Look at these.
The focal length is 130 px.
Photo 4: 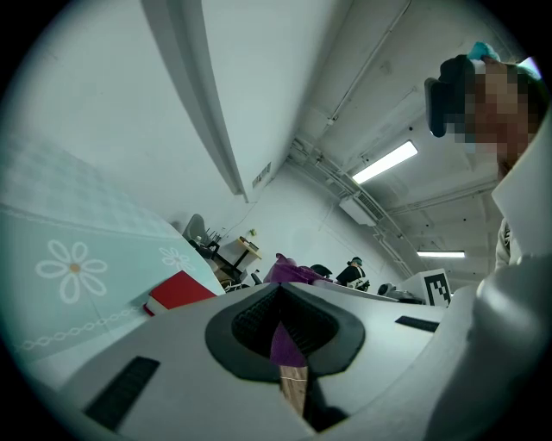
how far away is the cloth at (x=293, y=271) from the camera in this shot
0.14 m
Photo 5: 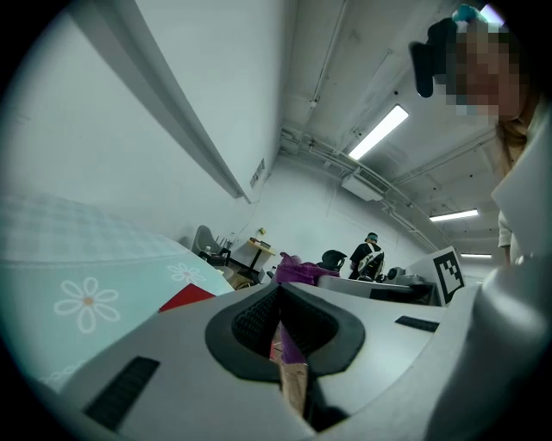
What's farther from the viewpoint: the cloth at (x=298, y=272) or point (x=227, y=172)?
point (x=227, y=172)
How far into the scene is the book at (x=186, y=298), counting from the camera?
0.26 m
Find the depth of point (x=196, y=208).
1.28 m
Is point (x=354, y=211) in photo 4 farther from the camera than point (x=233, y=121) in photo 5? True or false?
true
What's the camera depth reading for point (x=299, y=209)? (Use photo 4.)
3.05 m
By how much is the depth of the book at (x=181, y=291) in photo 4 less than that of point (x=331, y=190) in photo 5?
2.81 m
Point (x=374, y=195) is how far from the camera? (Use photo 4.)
2.68 m
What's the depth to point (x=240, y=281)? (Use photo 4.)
1.59 m
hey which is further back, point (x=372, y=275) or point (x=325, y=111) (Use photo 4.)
point (x=372, y=275)
